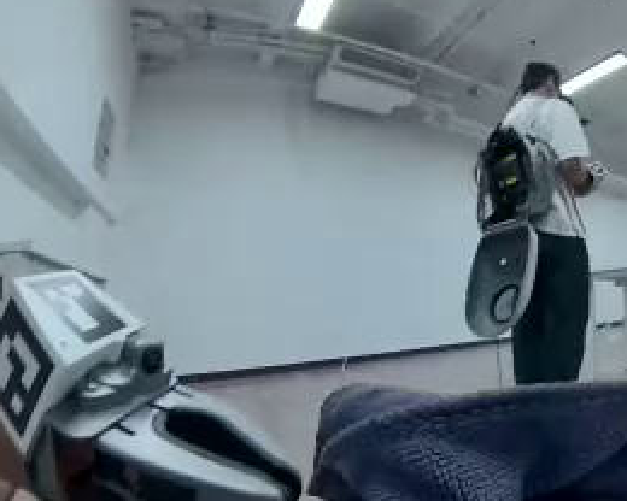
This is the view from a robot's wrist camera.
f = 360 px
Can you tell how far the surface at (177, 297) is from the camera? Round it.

3.09 m

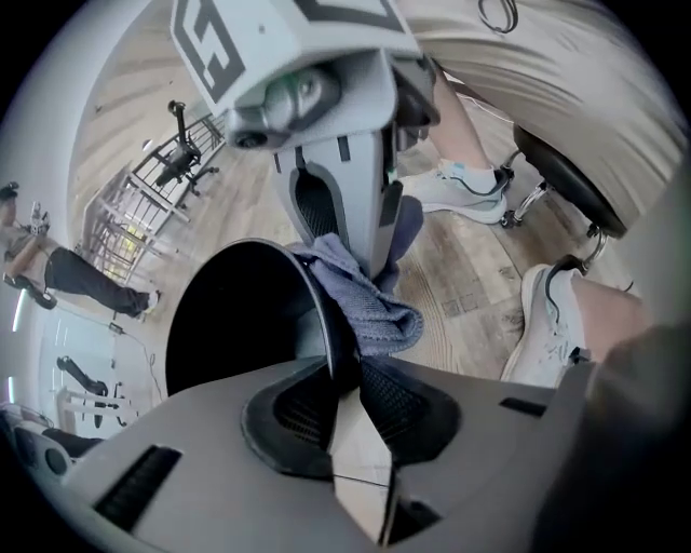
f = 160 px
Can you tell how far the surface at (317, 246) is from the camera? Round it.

0.11 m

